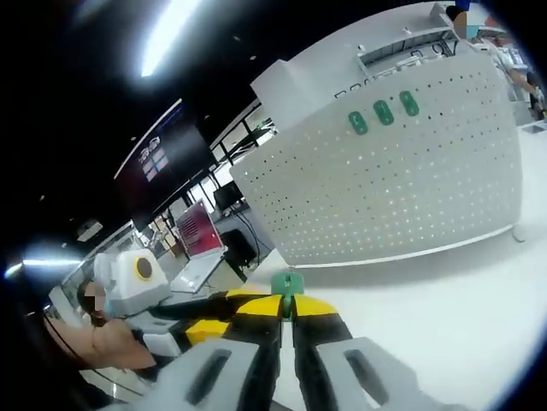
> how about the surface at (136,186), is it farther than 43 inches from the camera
No
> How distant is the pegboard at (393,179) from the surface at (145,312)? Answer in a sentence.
The estimated distance from the pegboard at (393,179) to the surface at (145,312) is 16.2 inches.
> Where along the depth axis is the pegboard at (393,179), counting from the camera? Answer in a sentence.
The pegboard at (393,179) sits 11.4 inches from the camera.
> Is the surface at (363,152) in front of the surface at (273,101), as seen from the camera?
Yes
